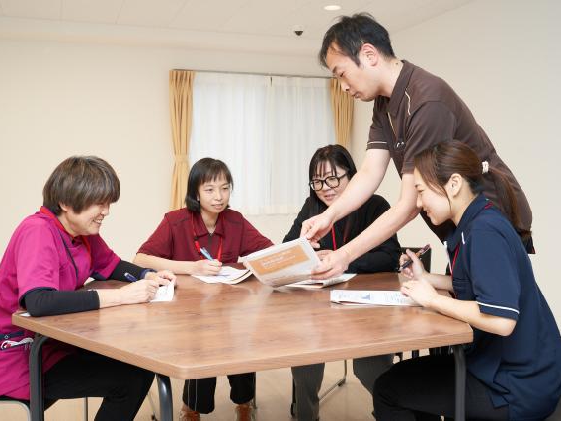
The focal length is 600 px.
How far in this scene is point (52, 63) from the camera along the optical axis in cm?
589

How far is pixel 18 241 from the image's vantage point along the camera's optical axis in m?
1.83

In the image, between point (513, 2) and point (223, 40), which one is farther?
point (223, 40)

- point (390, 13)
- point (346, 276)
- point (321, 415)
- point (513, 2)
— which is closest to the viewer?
point (346, 276)

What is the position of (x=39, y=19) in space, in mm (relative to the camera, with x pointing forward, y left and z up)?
(5504, 2225, 1761)

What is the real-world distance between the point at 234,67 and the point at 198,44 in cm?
54

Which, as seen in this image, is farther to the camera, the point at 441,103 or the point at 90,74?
the point at 90,74

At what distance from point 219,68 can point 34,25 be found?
6.24 feet

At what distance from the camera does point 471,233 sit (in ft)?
5.26

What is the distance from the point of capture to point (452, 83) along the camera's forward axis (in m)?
5.48

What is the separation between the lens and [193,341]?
1442 mm

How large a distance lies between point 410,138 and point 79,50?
4898 mm

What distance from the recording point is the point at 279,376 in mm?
3564

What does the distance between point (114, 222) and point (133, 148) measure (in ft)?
2.61

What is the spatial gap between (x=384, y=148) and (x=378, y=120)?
0.13m

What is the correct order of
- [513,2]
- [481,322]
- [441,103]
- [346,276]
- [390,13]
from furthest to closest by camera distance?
[390,13] → [513,2] → [346,276] → [441,103] → [481,322]

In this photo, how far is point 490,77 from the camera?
16.4ft

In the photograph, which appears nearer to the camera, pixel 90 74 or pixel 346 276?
pixel 346 276

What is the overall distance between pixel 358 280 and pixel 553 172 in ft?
8.92

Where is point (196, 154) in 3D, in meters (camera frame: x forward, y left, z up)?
(6.40, 0.90, 0.60)

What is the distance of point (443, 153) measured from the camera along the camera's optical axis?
67.3 inches

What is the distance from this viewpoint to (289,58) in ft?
22.3

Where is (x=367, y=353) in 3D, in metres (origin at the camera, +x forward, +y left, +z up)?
(1.41, -0.21, -0.34)
